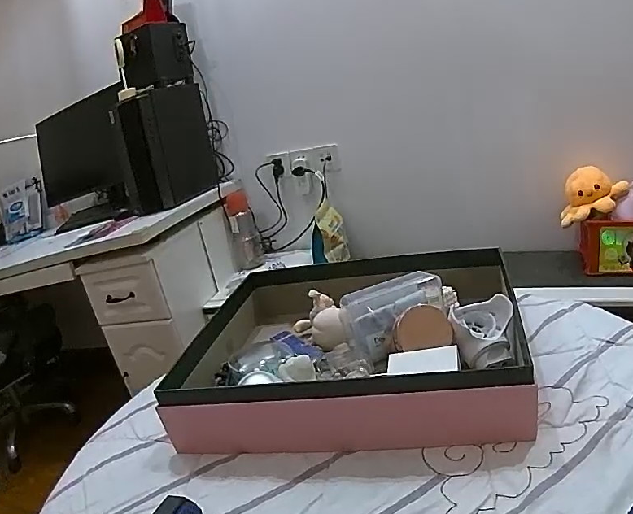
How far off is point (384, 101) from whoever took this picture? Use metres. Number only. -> 1.487
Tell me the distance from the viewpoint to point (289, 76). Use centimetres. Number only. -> 156.1
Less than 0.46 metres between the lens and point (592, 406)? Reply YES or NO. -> YES
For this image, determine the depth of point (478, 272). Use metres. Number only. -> 0.503
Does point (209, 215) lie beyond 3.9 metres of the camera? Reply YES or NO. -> NO
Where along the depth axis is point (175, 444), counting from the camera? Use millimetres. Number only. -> 374
